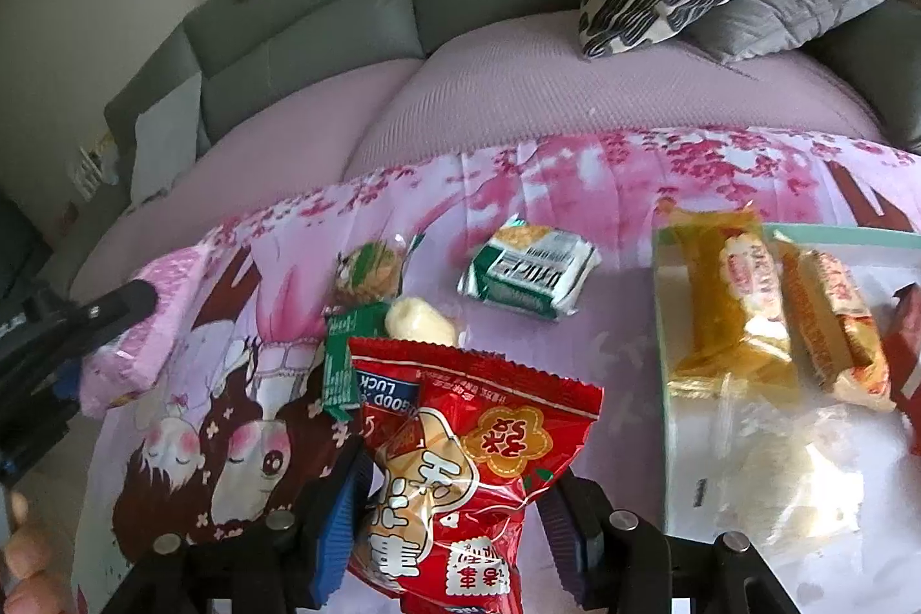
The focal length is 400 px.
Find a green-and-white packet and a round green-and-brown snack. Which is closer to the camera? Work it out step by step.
Green-and-white packet: at (529, 272), depth ≈ 21.7 cm
Round green-and-brown snack: at (371, 268), depth ≈ 27.8 cm
Comparison: 21.7 < 27.8
Answer: green-and-white packet
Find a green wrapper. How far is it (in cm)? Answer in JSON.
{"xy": [339, 363], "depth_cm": 23.2}
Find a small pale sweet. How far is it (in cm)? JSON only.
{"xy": [416, 321], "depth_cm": 21.9}
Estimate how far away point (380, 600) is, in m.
0.171
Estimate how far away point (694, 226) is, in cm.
16.2
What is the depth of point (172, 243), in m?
0.640
